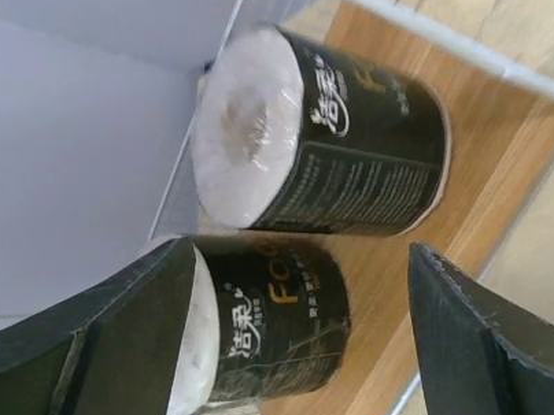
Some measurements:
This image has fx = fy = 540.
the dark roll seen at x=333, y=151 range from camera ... 22.9cm.
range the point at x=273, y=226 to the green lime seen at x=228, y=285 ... No green lime in view.
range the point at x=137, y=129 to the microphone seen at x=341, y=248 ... Microphone not found.
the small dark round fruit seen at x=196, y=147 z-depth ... No small dark round fruit visible.
